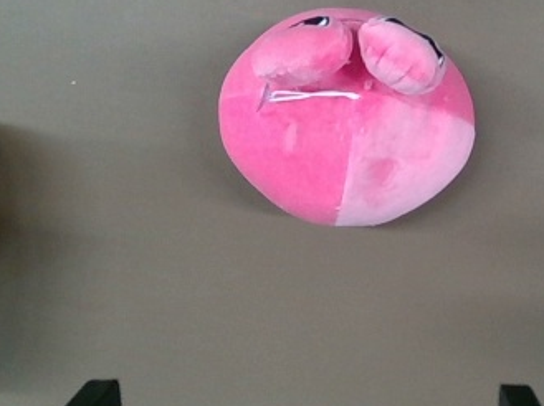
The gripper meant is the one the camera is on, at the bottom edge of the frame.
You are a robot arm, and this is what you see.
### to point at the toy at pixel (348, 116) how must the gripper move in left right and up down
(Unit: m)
0.006 right; 0.064 up

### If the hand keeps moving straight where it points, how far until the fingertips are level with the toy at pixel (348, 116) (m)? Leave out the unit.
0.252

